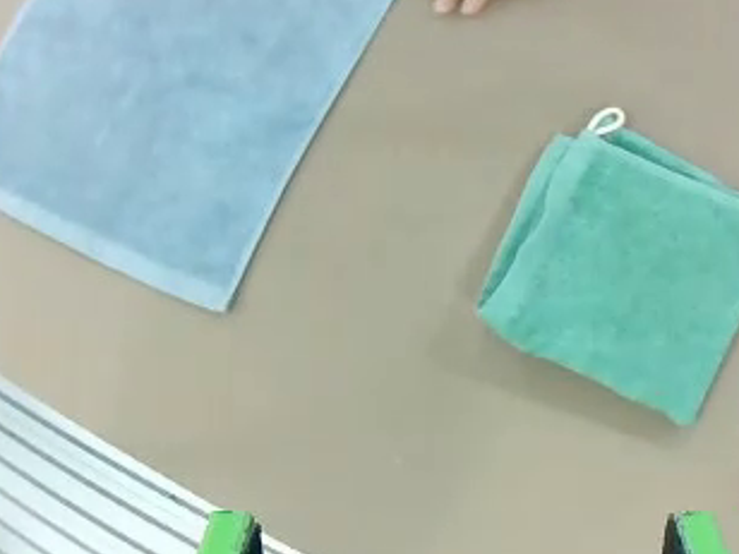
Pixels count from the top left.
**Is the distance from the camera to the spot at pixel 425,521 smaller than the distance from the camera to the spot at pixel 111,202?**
Yes

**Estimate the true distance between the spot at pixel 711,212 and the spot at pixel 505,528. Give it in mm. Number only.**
274

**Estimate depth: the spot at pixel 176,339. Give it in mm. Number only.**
681

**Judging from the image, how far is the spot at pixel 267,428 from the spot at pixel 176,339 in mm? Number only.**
104

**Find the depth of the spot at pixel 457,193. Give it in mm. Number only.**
658

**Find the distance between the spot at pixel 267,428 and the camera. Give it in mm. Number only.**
653

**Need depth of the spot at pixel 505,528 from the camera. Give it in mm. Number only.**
604

